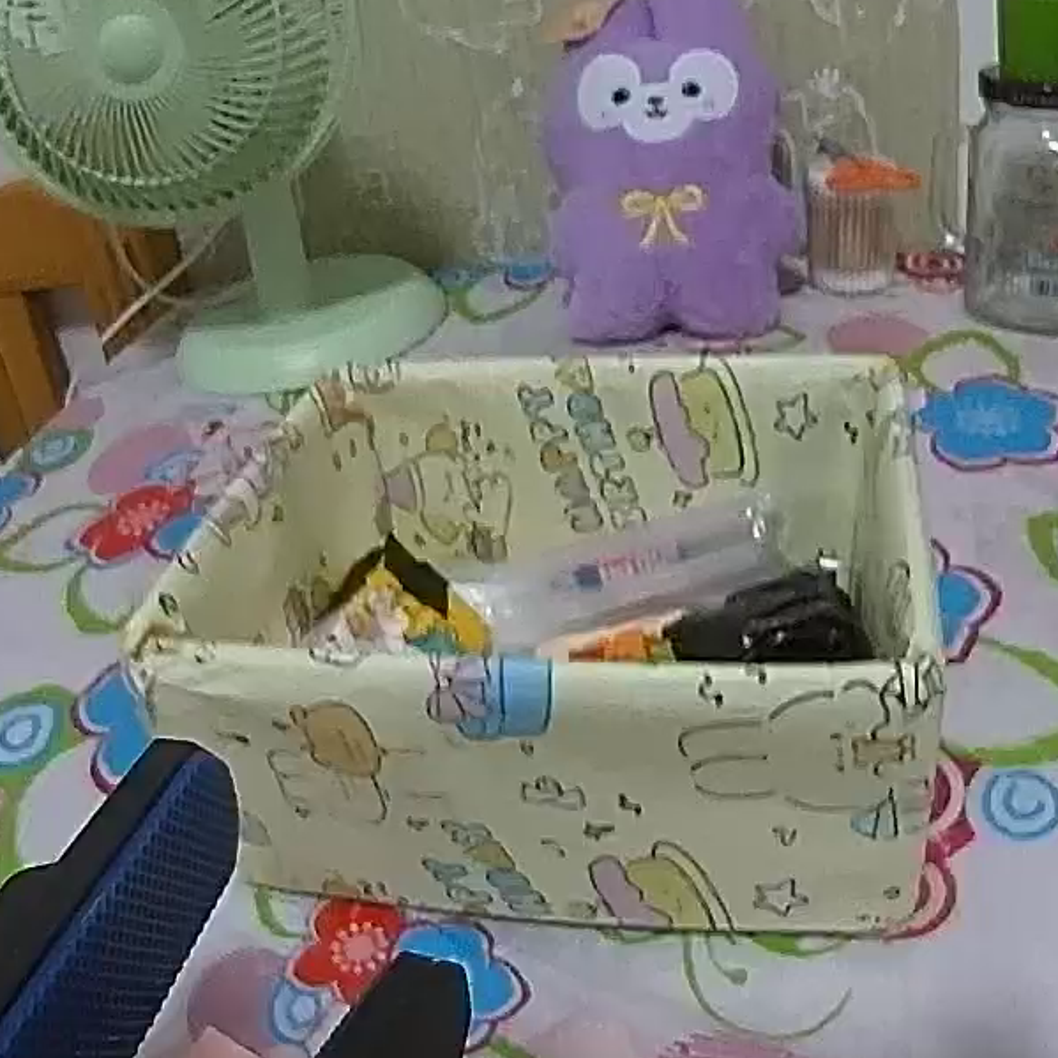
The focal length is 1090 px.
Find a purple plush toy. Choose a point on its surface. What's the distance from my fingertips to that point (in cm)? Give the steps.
Where the fingertips would meet: at (682, 745), depth ≈ 12.9 cm
Purple plush toy: at (677, 226), depth ≈ 57.4 cm
Forward = object depth - fingertip depth = 57.4 - 12.9 = 44.5 cm
Right of the fingertips ≈ 0.1 cm
Down from the fingertips ≈ -15.3 cm
Straight-line distance = sqrt(forward^2 + right^2 + down^2) = sqrt(44.5^2 + 0.1^2 + (-15.3)^2) = 47.1 cm
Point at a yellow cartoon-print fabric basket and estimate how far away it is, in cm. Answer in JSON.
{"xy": [509, 785], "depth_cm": 24.1}
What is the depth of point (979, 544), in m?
0.413
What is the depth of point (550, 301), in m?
0.667
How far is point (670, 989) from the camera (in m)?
0.257
